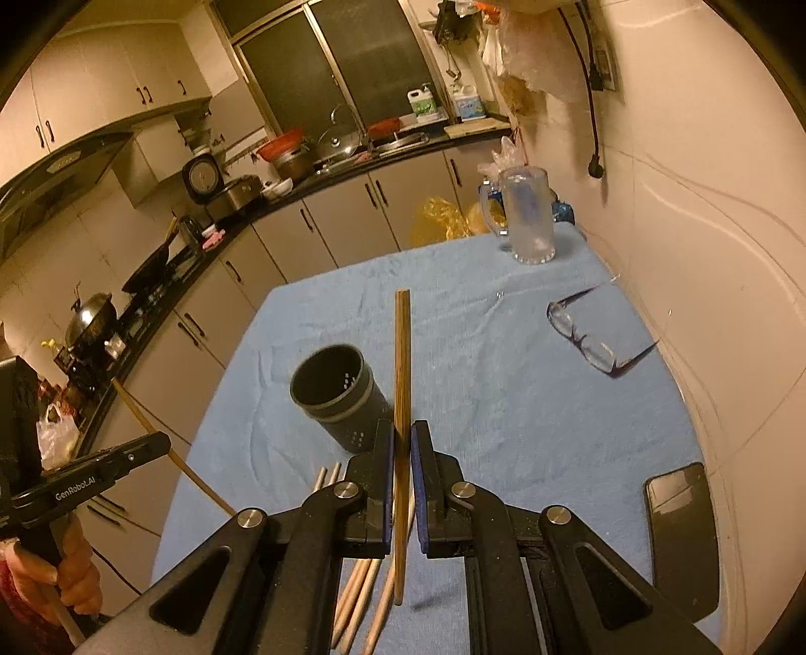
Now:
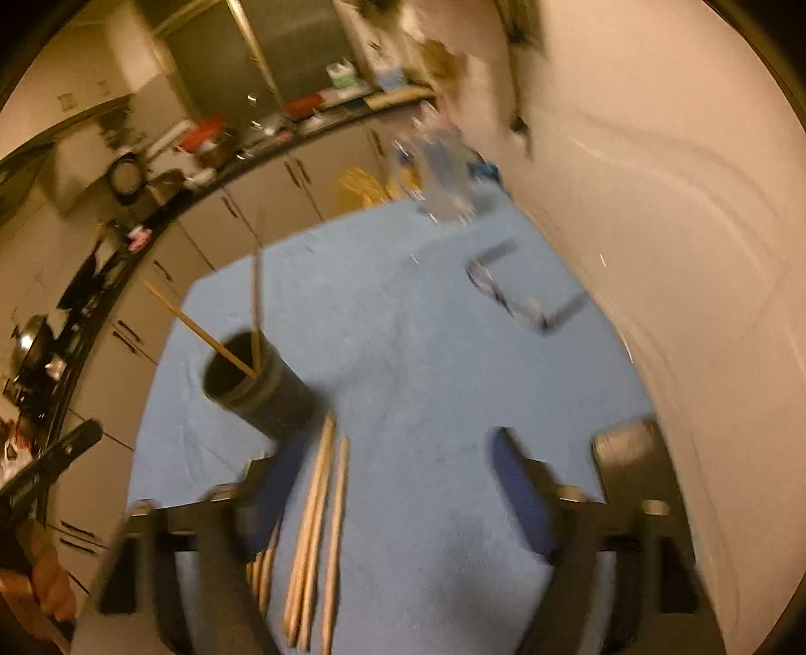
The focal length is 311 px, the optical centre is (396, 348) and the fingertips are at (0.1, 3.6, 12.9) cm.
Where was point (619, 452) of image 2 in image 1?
[667, 498]
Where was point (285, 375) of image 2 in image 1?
[373, 392]
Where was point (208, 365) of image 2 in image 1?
[300, 371]
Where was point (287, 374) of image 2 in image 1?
[374, 391]
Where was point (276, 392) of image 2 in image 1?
[362, 407]
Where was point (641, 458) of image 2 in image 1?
[685, 504]
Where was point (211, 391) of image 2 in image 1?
[298, 398]
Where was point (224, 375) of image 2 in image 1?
[313, 383]
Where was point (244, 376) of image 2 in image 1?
[337, 389]
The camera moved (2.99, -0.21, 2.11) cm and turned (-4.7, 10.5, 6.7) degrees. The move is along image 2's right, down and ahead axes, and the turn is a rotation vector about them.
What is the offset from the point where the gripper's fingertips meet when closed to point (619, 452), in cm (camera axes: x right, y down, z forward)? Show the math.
In image 1: (667, 498)
Lens distortion: too large to triangulate
Estimated depth ≈ 19.9 cm
Right of the camera ≈ 18.6 cm
Down from the camera ≈ 8.7 cm
From the fingertips = (right, down, depth) - fingertips = (18.6, 8.7, 19.9) - (0.1, 3.6, 12.9) = (18.5, 5.1, 7.0) cm
Between the fingers? no
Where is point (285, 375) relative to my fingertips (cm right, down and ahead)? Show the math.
In image 1: (373, 392)
Lens distortion: too large to triangulate
Estimated depth ≈ 27.9 cm
Right of the camera ≈ -10.5 cm
Down from the camera ≈ 2.6 cm
From the fingertips = (right, down, depth) - fingertips = (-10.5, 2.6, 27.9) - (0.1, 3.6, 12.9) = (-10.6, -1.0, 15.0) cm
Between the fingers? no
